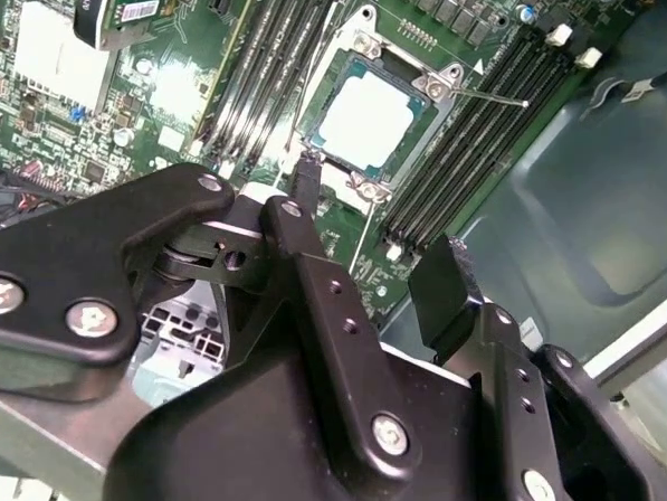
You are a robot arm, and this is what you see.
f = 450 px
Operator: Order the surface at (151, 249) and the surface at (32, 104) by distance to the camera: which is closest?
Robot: The surface at (151, 249).
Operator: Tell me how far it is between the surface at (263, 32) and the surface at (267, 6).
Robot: 0.013 m.
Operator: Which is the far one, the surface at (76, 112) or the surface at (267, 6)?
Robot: The surface at (76, 112).
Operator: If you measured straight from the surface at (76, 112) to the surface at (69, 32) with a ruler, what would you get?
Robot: 0.045 m.
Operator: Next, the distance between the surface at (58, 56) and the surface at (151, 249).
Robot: 0.213 m.
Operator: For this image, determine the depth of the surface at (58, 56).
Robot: 0.235 m.
